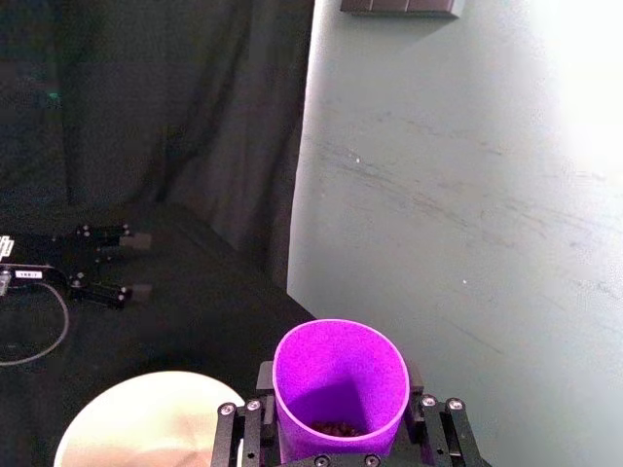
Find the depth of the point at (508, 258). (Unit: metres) Approximately 0.641 metres.
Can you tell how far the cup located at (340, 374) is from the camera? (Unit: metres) Its depth is about 0.166 metres.
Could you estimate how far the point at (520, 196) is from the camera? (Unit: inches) It's 24.3 inches away.
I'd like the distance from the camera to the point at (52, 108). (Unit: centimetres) Roughly 70.5 centimetres.
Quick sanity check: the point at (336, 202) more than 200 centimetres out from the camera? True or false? False.
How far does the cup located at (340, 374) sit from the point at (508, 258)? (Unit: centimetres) My estimate is 57.3 centimetres.
